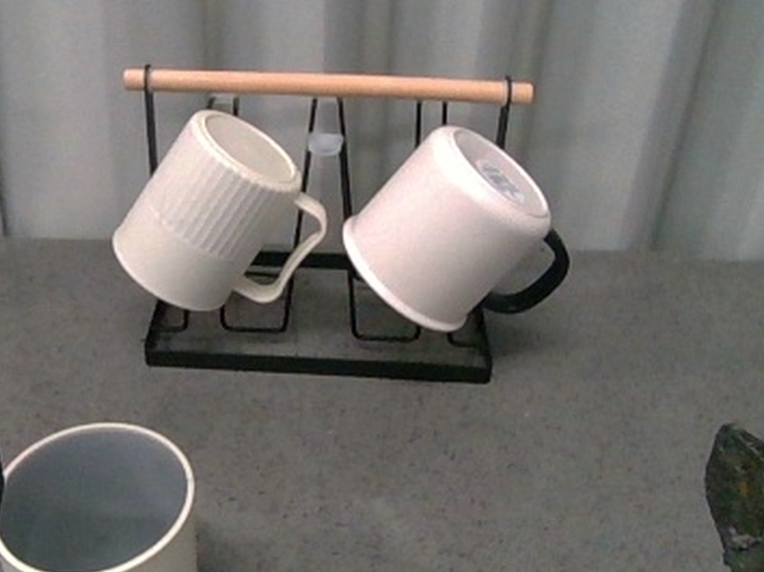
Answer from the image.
Prompt: In standard pixel coordinates, does the cup have a larger x-coordinate than the smooth white mug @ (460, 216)?
Response: no

Prompt: Suppose the picture is mirrored left-to-right. Is the cup then to the left or right of the smooth white mug?
Response: right

Prompt: After applying np.flipud to the image, which would appear higher, the cup or the smooth white mug?
Response: the cup

Prompt: After turning the picture upside down, would the smooth white mug end up nearer the top edge than the cup?
Response: no

